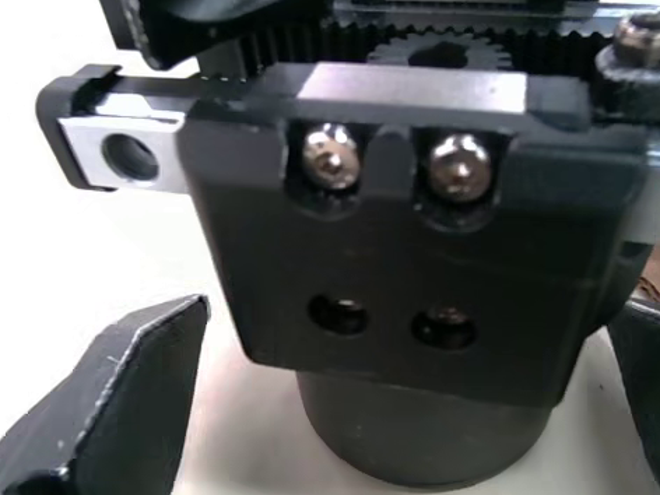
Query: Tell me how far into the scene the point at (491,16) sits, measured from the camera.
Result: 6.4 centimeters
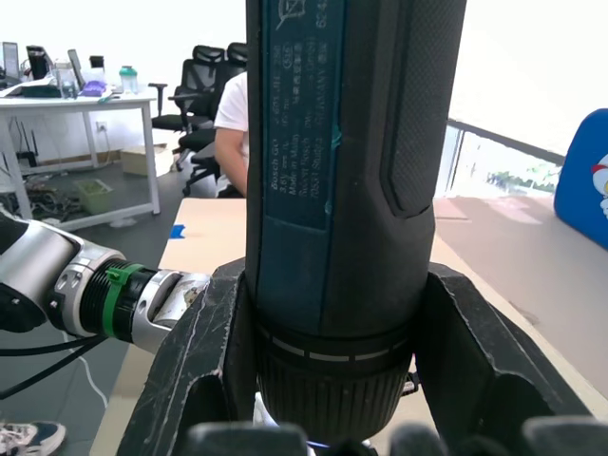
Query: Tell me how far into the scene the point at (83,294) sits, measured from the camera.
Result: 25.9 centimeters
